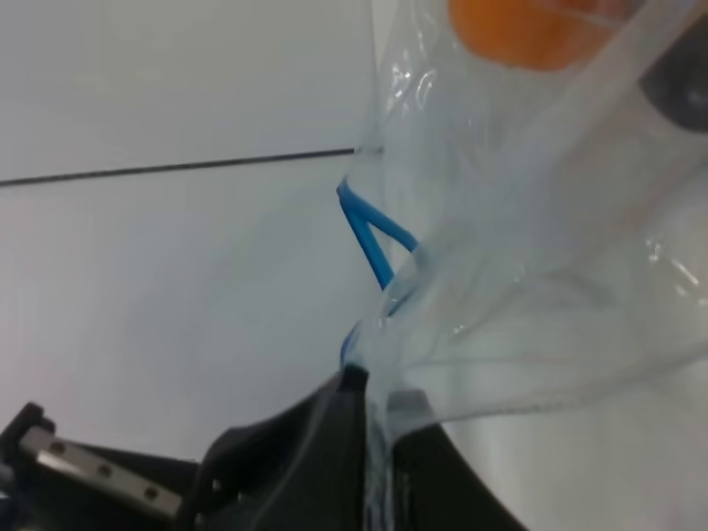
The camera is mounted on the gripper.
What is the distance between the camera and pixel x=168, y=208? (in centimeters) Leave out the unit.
58.0
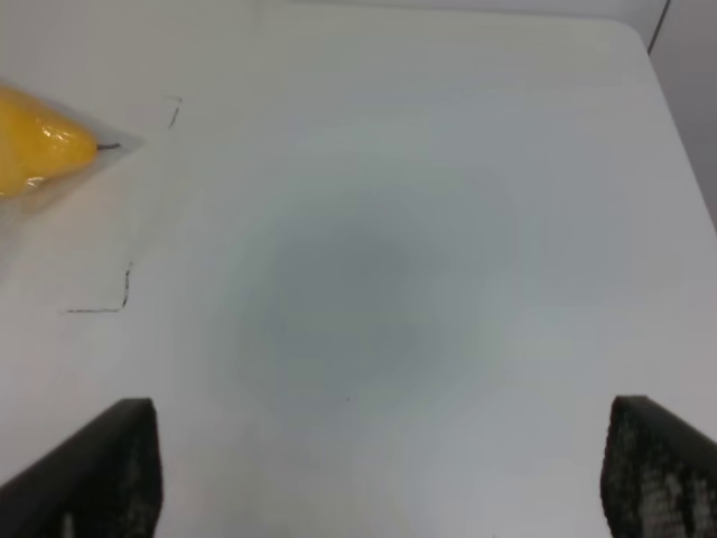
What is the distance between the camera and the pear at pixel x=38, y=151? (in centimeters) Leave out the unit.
49.6
